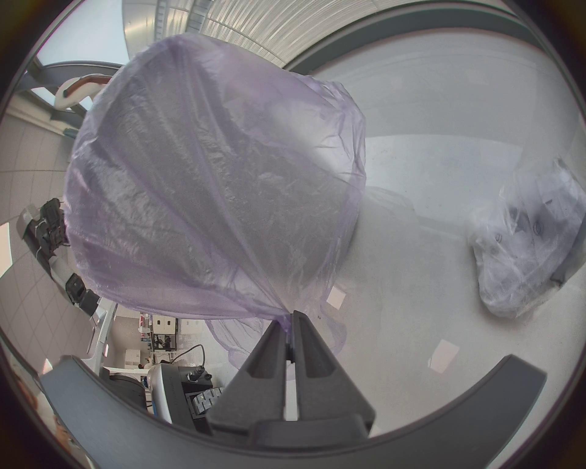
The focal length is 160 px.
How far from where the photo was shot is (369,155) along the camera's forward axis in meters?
0.199

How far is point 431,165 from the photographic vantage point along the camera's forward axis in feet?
0.443

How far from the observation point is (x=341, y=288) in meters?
0.204

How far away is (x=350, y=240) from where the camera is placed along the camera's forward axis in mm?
205

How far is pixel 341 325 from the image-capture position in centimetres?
18.9
